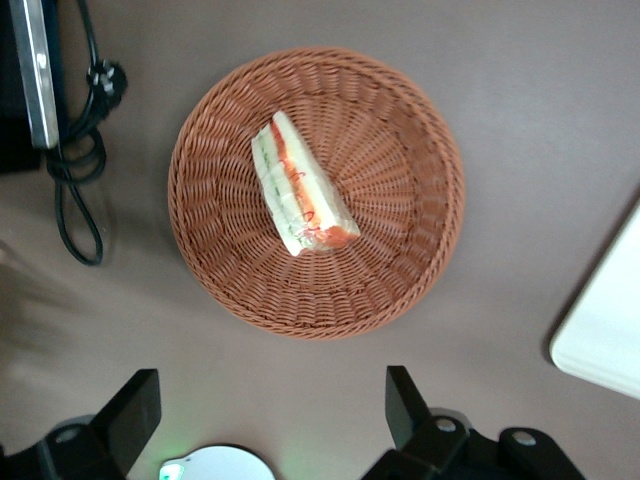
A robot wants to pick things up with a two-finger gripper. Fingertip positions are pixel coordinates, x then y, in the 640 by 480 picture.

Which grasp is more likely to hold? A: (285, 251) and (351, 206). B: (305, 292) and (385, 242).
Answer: A

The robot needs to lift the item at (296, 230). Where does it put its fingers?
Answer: [[259, 235], [341, 176]]

